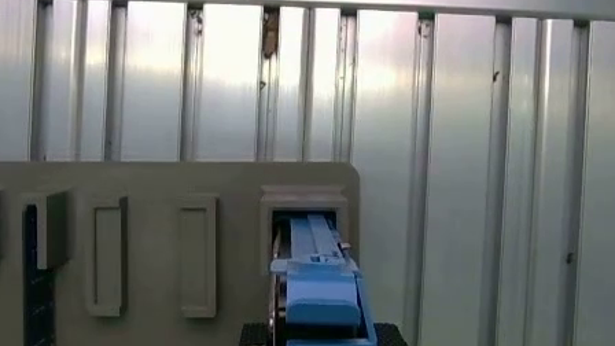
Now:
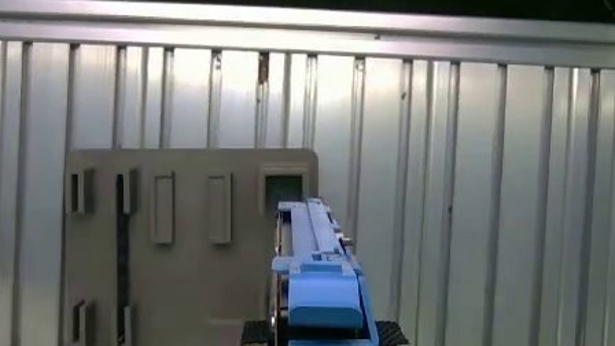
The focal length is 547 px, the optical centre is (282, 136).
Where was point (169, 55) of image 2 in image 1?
[120, 13]
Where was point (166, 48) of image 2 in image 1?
[116, 2]
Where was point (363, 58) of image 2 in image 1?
[430, 15]
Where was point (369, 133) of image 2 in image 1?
[442, 137]
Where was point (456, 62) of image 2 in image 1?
[582, 21]
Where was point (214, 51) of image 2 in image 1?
[192, 6]
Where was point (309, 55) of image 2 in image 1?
[344, 11]
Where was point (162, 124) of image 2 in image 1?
[109, 125]
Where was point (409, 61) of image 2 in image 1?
[506, 19]
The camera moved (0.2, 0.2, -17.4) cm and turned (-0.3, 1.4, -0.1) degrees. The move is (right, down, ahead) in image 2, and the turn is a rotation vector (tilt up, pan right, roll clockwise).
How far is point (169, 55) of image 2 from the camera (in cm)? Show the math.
In image 1: (120, 13)
Lens distortion: small
Corrected for the turn = (120, 13) rotated by (0.3, -1.4, 0.1) degrees = (105, 9)
Shift in x = 105 - 169 = -64 px
Pixels from centre = 105 - 282 = -177 px
Depth = (focal length * move right - pixels from centre * move ahead) / shift = (547 * 0.2 - (-177) * (-17.4)) / (-64) = (109.4 - 3079.8) / (-64) = -2970.4 / (-64) = 46.4 cm
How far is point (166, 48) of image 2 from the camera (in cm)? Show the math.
In image 1: (116, 2)
Lens distortion: small
Corrected for the turn = (116, 2) rotated by (0.3, -1.4, 0.1) degrees = (101, -2)
Shift in x = 101 - 166 = -65 px
Pixels from centre = 101 - 282 = -181 px
Depth = (focal length * move right - pixels from centre * move ahead) / shift = (547 * 0.2 - (-181) * (-17.4)) / (-65) = (109.4 - 3149.4) / (-65) = -3040 / (-65) = 46.8 cm
